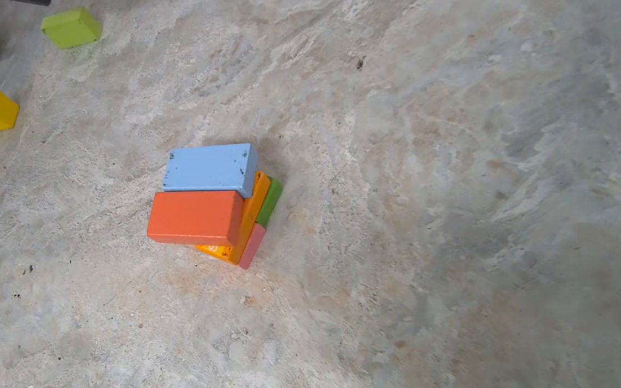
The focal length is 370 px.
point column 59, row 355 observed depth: 251 mm
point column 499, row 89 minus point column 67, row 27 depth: -109 mm
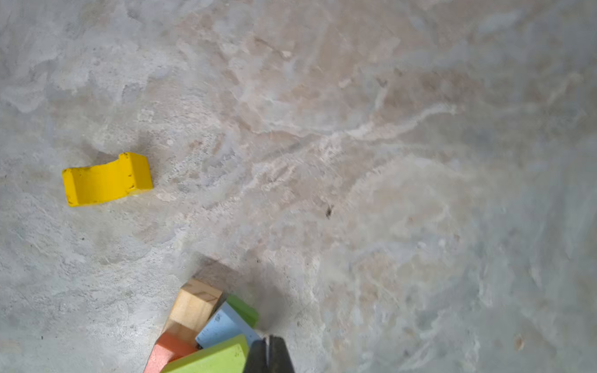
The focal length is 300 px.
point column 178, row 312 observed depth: 217 mm
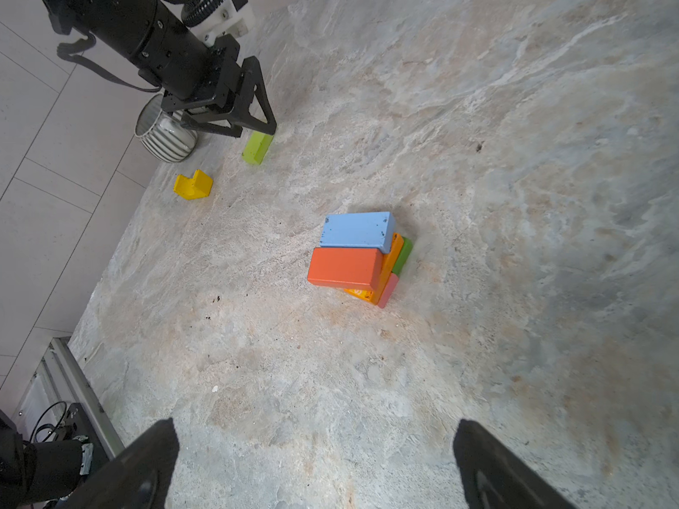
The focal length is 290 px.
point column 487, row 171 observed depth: 261 mm
